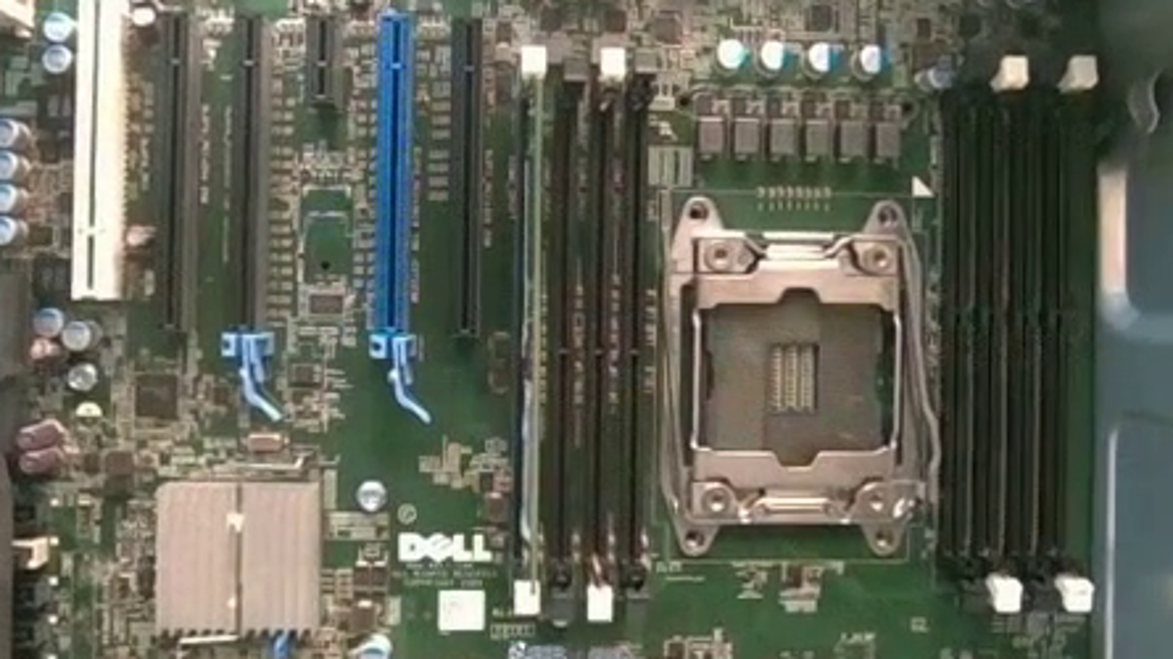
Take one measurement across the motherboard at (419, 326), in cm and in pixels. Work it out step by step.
Actual size ≈ 26.7 cm
Opposite edges: (35, 326), (960, 326)
Apparent size = 960 − 35 = 925 px
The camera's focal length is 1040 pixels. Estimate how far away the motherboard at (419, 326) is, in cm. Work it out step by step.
Depth = focal length × actual size / apparent size = 1040 × 26.7 / 925 = 30.0 cm
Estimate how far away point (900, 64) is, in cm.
30.9
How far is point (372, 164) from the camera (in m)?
0.303
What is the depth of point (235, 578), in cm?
29.3
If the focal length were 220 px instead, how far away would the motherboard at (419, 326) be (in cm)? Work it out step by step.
Depth = focal length × actual size / apparent size = 220 × 26.7 / 925 = 6.4 cm
